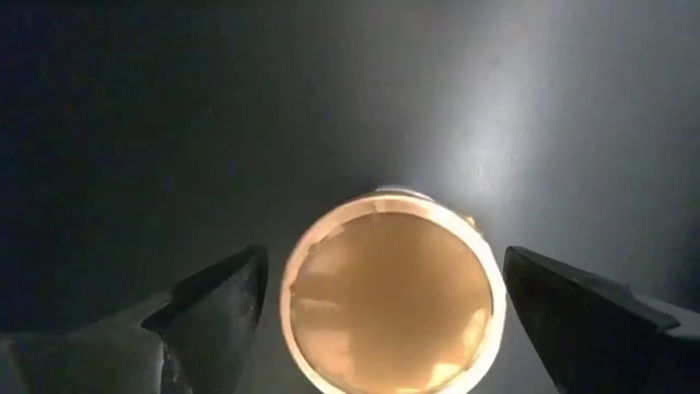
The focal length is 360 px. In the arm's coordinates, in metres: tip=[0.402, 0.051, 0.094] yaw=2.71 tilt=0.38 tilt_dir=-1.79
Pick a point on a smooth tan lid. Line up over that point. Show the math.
Smooth tan lid: at (389, 290)
Spot straight below the gripper: (389, 261)
Offset right in the picture ≈ 0.000 m
Offset up in the picture ≈ -0.005 m
Picture right, in the arm's axes = (cos(yaw), sin(yaw)) = (cos(2.71), sin(2.71)) = (-0.908, 0.418)
Picture up, in the arm's axes = (-sin(yaw), cos(yaw)) = (-0.418, -0.908)
Move = offset right · picture right + offset up · picture up = 0.000 · (-0.908, 0.418) + (-0.005) · (-0.418, -0.908) = (0.002, 0.005) m
Goal = tip + move = (0.402, 0.051) + (0.002, 0.005) = (0.404, 0.056) m
Length of the move = √(0.002² + 0.005²) = 0.005 m
Already lined up (within 0.02 m)? 0.005 < 0.02, so yes
